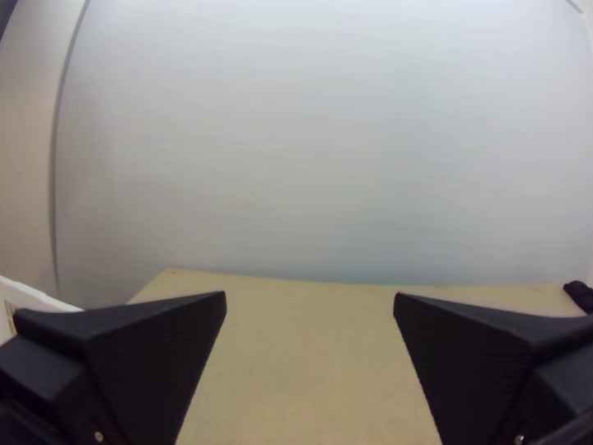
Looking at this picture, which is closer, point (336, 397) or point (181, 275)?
point (336, 397)

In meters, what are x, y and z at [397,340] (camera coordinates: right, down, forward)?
(0.130, 0.154, 0.330)

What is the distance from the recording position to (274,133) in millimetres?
554

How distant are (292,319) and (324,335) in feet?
0.178

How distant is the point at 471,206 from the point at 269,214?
486 mm

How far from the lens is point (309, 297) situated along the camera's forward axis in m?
0.446

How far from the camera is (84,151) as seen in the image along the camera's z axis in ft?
1.744

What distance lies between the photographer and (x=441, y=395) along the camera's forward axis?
66mm

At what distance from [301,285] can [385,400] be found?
282 mm

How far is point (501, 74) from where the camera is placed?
54.3cm

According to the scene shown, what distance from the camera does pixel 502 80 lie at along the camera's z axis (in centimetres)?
54.6

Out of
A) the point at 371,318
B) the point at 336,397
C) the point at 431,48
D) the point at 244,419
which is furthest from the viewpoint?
the point at 431,48

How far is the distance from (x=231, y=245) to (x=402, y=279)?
0.395 meters

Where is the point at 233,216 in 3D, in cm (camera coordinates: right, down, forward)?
(-13.1, -1.3, 58.0)

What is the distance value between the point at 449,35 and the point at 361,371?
2.457 ft

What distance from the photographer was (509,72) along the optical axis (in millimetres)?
542

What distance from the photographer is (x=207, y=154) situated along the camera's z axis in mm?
554

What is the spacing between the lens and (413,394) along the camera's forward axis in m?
0.229

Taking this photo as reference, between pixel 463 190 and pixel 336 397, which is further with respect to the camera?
pixel 463 190

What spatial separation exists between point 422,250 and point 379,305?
25.1 centimetres

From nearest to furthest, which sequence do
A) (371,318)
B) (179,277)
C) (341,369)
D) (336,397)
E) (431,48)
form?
(336,397), (341,369), (371,318), (179,277), (431,48)

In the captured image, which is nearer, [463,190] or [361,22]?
[361,22]

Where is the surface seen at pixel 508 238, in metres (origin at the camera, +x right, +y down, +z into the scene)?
(0.587, 0.042, 0.628)
